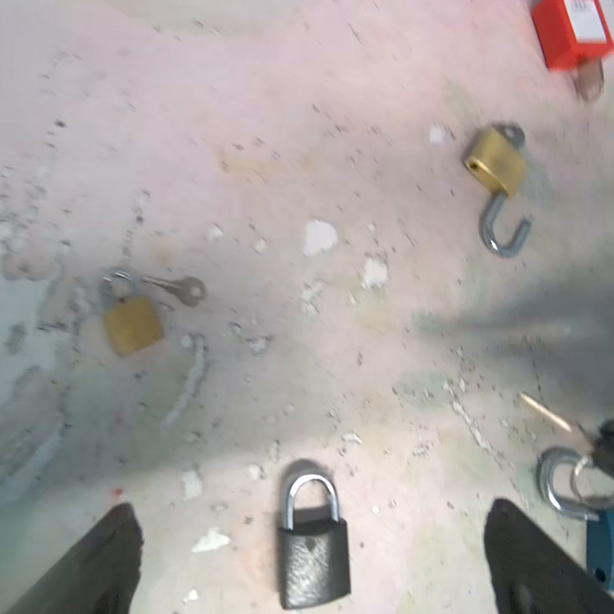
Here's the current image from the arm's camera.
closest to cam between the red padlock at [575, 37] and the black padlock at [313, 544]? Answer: Should be the black padlock.
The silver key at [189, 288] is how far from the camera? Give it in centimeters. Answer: 19.6 cm.
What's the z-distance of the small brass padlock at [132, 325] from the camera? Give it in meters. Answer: It's roughly 0.178 m from the lens.
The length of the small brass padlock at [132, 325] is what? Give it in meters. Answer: I make the small brass padlock at [132, 325] about 0.038 m.
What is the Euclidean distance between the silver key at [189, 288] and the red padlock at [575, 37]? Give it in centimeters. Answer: roughly 28.9 cm
